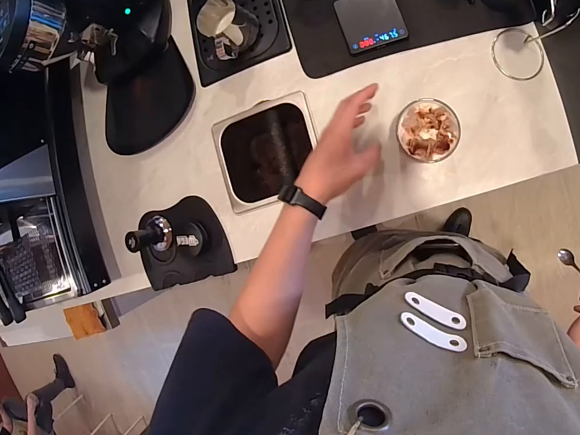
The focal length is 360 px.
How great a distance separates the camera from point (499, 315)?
0.29 meters

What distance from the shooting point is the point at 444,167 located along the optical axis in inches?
19.52

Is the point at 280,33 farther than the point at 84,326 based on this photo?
No

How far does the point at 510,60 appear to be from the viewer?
0.44m

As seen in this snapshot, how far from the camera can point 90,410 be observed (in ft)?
7.40

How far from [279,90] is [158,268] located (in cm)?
40.4

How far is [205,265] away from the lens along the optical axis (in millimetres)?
629

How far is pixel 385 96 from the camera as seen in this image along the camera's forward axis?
1.664ft

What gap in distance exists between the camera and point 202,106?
596 mm

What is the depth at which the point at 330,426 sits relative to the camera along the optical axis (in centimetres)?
18.8

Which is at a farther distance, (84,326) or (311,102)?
(84,326)

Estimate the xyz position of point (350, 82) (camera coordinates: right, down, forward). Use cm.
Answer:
(8.7, -21.0, 52.0)

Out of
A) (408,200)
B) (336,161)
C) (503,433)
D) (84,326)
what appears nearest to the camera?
(503,433)

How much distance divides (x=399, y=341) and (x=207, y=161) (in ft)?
1.51

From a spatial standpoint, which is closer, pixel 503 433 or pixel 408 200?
pixel 503 433

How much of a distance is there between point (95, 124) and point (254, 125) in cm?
36.5

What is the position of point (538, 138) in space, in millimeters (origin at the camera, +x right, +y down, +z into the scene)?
(379, -126, 445)

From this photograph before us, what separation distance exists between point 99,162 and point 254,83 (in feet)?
1.27

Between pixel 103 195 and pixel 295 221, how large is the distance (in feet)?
1.57

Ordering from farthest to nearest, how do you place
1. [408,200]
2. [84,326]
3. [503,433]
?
[84,326]
[408,200]
[503,433]

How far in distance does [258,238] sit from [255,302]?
0.19 m

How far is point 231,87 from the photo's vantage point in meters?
0.58

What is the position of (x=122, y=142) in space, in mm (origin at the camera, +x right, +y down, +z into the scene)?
(-346, -144, 655)
